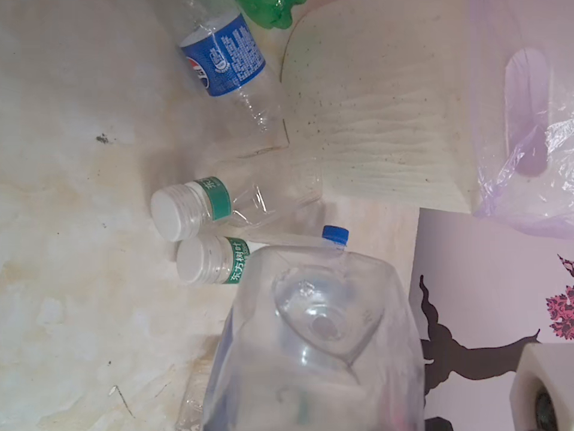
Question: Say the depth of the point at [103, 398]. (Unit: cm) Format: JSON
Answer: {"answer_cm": 33.3}

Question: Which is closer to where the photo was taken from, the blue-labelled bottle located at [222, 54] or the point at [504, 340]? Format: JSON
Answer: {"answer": "blue-labelled bottle located at [222, 54]"}

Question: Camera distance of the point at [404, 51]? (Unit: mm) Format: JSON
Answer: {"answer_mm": 337}

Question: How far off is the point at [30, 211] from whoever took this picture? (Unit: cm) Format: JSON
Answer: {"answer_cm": 29.4}

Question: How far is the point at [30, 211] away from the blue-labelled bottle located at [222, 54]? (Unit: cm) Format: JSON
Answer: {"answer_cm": 16.9}

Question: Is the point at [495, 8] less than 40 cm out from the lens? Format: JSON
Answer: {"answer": true}

